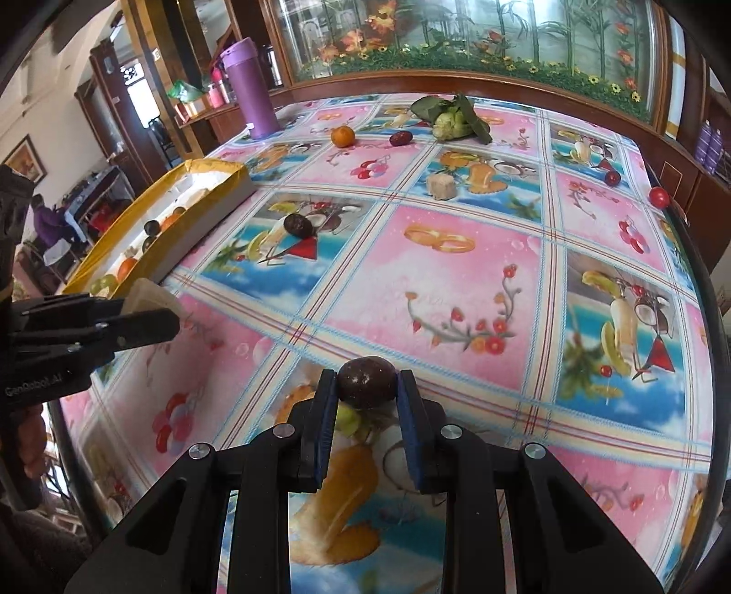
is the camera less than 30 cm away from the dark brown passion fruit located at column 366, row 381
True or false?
True

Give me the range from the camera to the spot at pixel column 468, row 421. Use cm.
The camera is 12.3 cm from the spot at pixel column 468, row 421.

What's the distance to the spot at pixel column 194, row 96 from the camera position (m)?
Roughly 1.257 m.

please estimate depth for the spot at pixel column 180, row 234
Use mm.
It's 232 mm away.

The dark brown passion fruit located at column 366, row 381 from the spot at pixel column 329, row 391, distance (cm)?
It's about 1.7 cm.

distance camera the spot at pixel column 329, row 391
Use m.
0.102 m or so.

